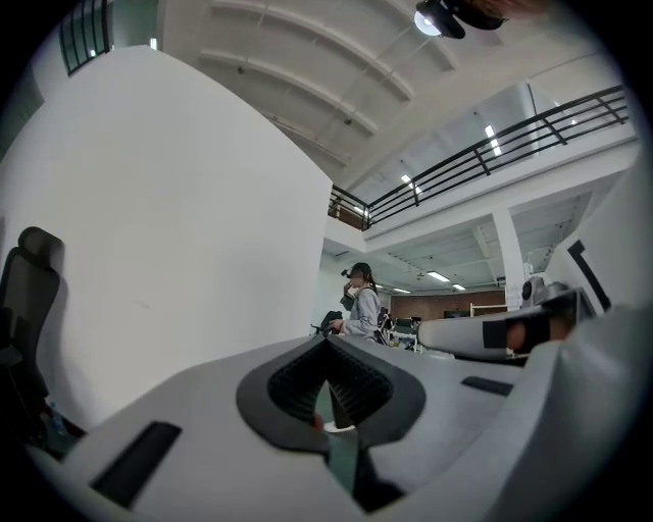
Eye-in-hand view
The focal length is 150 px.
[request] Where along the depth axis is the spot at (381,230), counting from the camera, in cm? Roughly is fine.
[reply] 283 cm.
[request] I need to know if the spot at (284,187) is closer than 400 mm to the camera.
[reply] No.
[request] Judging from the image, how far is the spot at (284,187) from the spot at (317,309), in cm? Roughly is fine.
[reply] 352 cm.
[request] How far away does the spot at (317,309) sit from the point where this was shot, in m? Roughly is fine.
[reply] 3.90 m.
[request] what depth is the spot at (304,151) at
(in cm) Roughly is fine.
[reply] 467 cm.
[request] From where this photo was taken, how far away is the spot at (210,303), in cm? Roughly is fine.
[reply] 55 cm.
